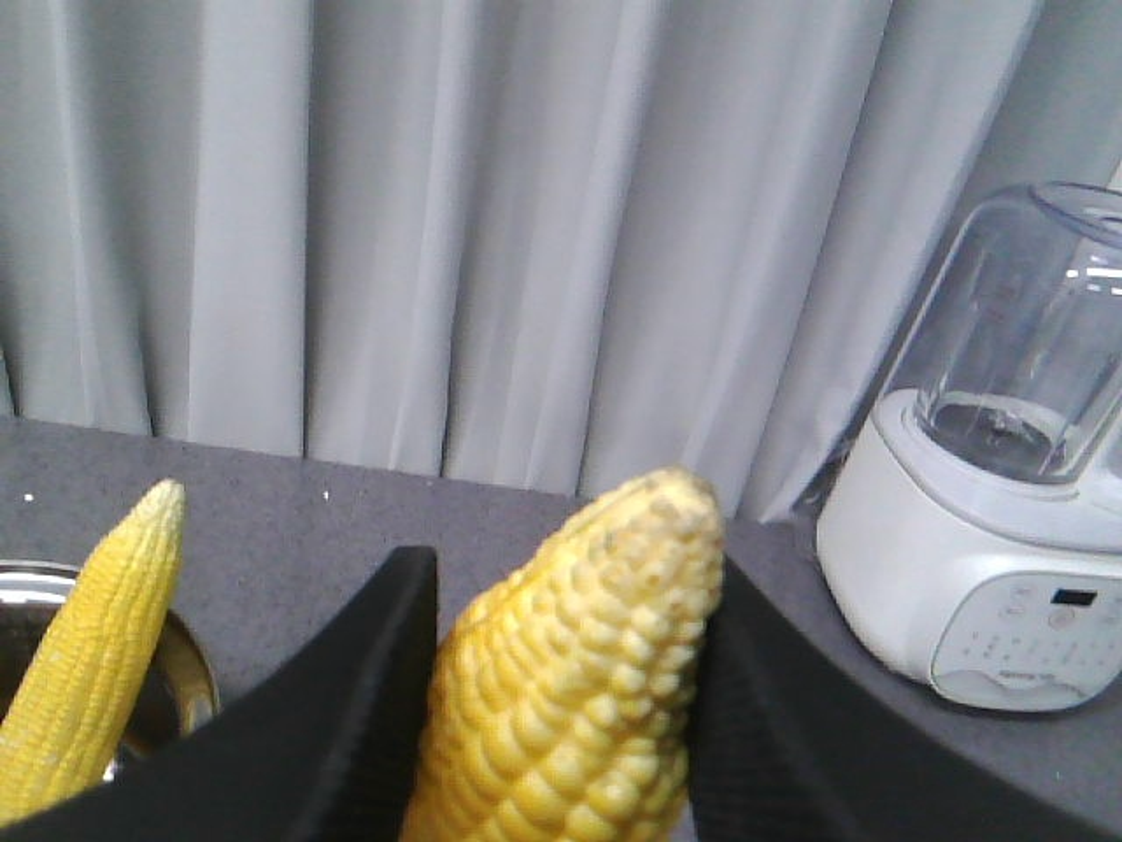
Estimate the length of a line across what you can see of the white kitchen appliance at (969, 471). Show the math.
True size ≈ 36.4 cm
Edges: (969, 218), (969, 704)
Size in pixels = 704 − 218 = 486 px
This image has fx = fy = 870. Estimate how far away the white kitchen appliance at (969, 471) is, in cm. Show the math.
Depth = focal length × true size ÷ size in pixels = 870 × 36.4 ÷ 486 = 65.2 cm
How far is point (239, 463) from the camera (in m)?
0.803
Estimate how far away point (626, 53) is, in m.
0.625
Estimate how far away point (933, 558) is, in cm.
61.5
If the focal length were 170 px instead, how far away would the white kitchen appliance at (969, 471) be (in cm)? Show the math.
Depth = focal length × true size ÷ size in pixels = 170 × 36.4 ÷ 486 = 12.7 cm
